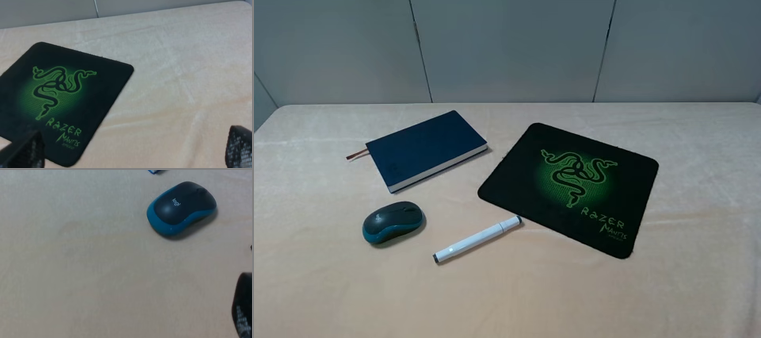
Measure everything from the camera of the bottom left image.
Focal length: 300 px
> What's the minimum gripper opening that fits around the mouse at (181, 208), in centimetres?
5.5
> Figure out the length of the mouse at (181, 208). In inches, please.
3.4
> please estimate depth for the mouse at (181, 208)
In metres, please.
0.379
